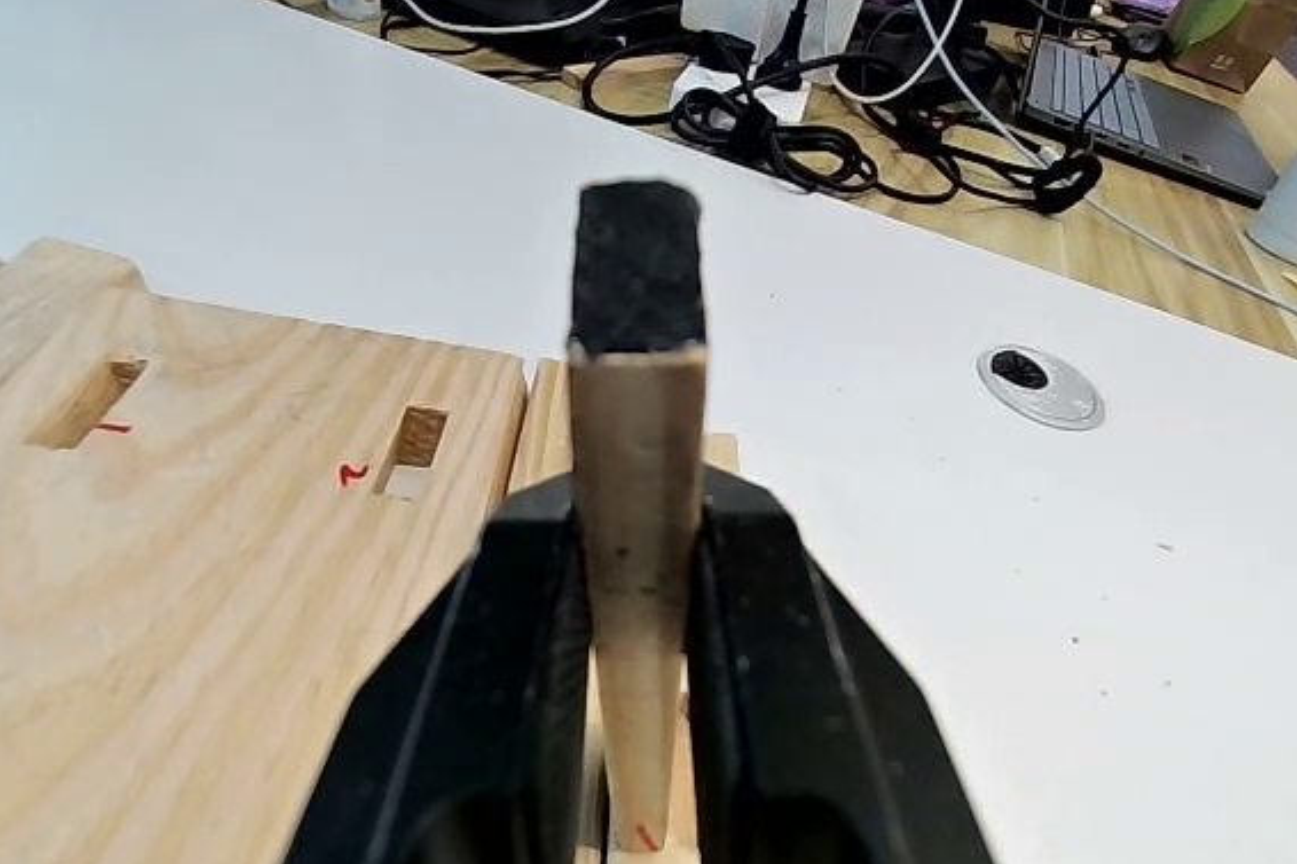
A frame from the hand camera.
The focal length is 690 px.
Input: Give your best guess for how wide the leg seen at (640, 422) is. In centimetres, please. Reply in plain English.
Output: 1.3 cm wide.
